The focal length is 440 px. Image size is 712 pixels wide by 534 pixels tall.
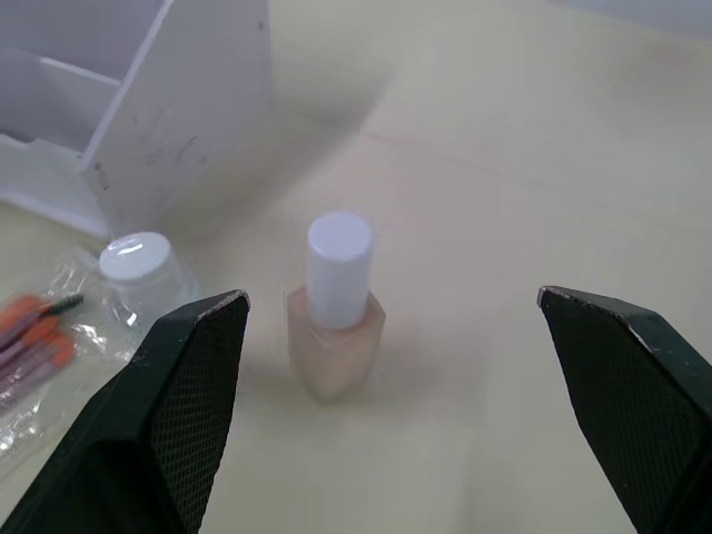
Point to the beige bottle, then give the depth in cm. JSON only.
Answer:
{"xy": [336, 306], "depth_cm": 16.2}

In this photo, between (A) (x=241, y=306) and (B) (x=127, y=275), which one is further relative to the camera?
(B) (x=127, y=275)

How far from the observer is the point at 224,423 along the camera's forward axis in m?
0.08

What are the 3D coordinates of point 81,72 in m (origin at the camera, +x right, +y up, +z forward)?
(-0.158, 0.109, 0.248)

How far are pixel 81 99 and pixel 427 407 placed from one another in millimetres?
268

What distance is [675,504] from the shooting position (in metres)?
0.06

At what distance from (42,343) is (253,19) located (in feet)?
0.81

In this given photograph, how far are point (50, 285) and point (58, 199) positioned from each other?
0.05 m

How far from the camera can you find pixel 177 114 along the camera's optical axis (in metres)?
0.27

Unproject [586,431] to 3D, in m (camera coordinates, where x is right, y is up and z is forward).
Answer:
(0.044, -0.033, 0.084)

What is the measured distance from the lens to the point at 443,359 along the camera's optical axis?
23.2cm

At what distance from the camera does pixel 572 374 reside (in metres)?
0.09

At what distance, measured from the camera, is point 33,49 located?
0.28 metres

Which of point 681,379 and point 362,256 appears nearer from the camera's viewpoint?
point 681,379

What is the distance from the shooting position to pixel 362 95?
39.5 centimetres

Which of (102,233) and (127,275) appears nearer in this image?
(127,275)

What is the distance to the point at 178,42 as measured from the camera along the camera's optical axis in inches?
9.58

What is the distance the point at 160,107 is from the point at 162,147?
0.97 inches
